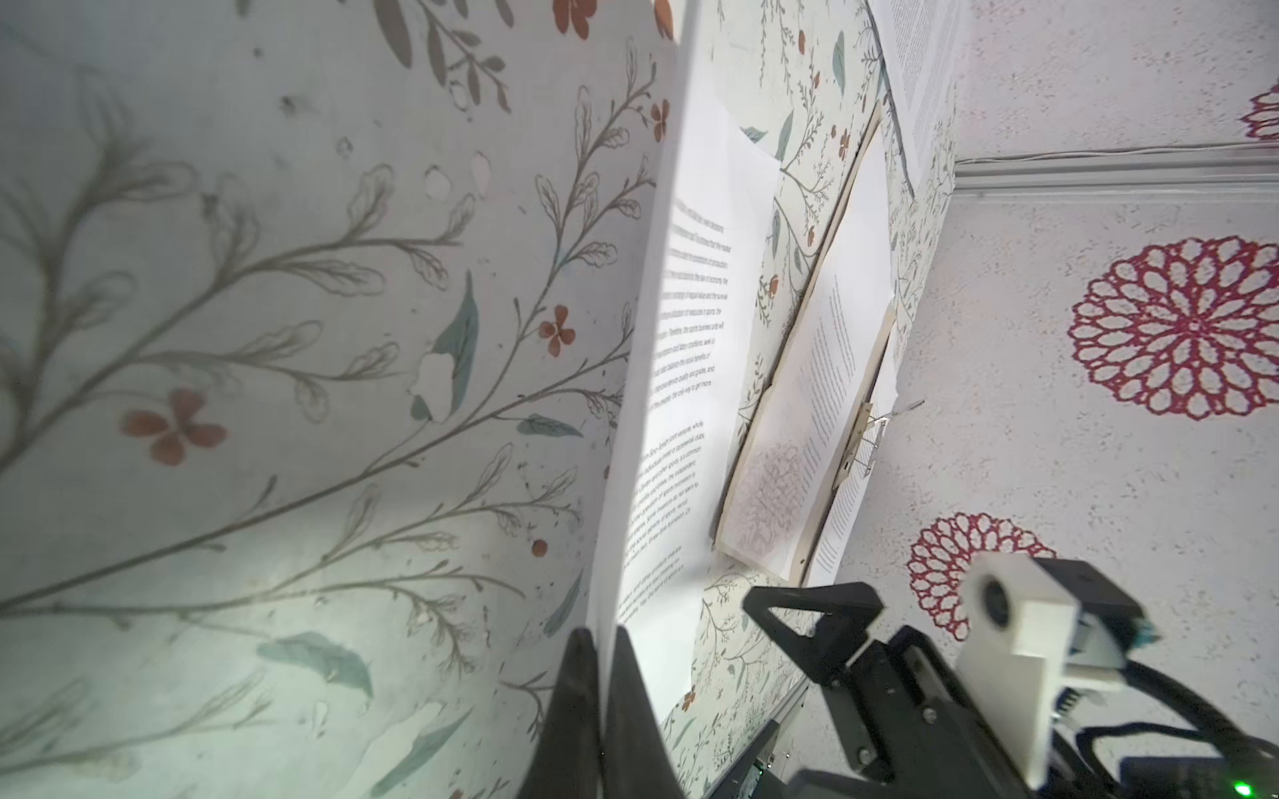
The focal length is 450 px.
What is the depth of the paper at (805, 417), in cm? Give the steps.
Actual size ≈ 30.3 cm
Edge pixels: (752, 562), (887, 197)
Size in pixels = sqrt((887 - 752)^2 + (562 - 197)^2) = 389 px
Distance from the camera = focal length * actual size / size in pixels = 450 * 30.3 / 389 = 35.1 cm
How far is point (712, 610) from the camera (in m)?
0.294
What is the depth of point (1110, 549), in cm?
55.3
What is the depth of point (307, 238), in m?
0.083
